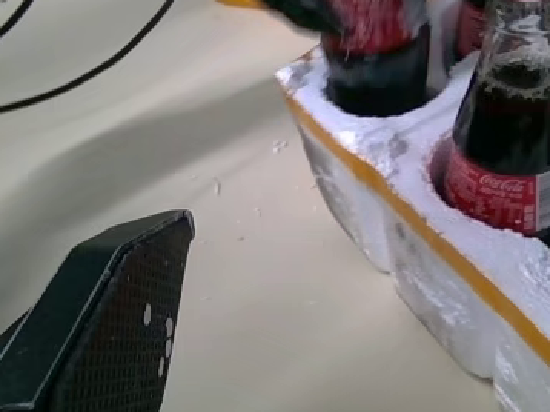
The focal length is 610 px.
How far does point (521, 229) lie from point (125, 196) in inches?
11.28

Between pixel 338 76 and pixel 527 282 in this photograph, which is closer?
pixel 527 282

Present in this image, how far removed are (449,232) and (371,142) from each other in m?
0.065

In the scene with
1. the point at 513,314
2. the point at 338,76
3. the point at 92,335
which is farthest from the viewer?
the point at 338,76

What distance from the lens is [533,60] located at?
0.662 ft

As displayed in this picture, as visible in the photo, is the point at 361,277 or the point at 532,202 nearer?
the point at 532,202

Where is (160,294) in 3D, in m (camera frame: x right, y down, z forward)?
(-0.016, 0.012, 0.086)

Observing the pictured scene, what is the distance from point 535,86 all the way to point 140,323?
17.8 centimetres

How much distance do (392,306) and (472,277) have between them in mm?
111

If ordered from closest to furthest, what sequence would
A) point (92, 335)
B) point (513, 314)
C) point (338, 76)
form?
point (92, 335)
point (513, 314)
point (338, 76)

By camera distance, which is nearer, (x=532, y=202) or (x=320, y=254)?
(x=532, y=202)

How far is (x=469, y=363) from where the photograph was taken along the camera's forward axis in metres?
0.280

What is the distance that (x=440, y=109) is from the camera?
11.40 inches

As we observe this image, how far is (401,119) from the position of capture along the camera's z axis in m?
0.287

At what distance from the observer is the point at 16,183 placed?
47.1 cm

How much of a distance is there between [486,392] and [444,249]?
3.81 inches

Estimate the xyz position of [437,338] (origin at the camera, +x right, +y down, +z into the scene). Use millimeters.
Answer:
(83, 68, 305)

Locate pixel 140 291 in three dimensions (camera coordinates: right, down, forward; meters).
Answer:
(-0.017, 0.011, 0.079)

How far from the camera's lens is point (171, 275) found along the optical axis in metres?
0.091

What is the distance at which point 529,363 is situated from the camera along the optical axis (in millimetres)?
214

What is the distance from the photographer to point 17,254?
419 mm

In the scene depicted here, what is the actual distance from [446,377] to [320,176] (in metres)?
0.128

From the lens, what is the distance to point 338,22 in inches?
10.65
